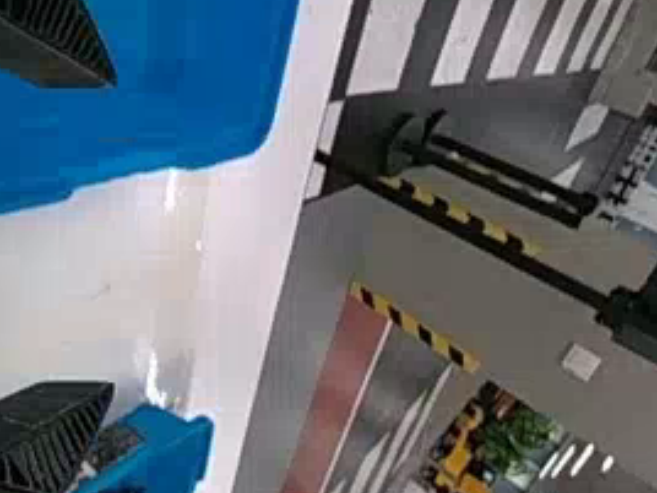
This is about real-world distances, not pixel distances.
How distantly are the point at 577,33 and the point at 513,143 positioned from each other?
975 millimetres

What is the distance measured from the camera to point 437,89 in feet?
8.742

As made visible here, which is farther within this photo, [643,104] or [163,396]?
[643,104]

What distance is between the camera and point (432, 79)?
100.78 inches

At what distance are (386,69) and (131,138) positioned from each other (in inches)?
78.21

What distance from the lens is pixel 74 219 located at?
0.387 m

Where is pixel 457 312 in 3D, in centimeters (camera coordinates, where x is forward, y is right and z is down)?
(262.6, 62.3, 32.1)

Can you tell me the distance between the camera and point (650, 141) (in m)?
9.951

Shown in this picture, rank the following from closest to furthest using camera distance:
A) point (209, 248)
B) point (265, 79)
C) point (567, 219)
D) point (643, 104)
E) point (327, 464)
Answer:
point (265, 79) < point (209, 248) < point (567, 219) < point (327, 464) < point (643, 104)

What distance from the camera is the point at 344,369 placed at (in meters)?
3.653

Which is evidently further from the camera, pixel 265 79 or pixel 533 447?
pixel 533 447

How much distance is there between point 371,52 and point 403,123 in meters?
0.556

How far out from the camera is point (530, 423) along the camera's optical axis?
999.5 cm

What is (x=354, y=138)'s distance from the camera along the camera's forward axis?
2.247m

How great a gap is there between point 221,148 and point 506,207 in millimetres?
2497

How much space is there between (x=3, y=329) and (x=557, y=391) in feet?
8.139

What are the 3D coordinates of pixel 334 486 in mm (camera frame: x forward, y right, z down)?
(5120, 51, 2296)

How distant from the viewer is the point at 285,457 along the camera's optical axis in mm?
3602

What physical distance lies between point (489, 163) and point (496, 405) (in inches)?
339.44

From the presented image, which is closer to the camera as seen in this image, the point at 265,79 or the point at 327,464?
the point at 265,79

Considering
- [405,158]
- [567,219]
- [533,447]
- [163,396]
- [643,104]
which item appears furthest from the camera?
[533,447]

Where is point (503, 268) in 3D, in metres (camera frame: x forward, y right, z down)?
(2.445, 0.791, 0.098)

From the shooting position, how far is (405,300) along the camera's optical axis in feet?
9.078
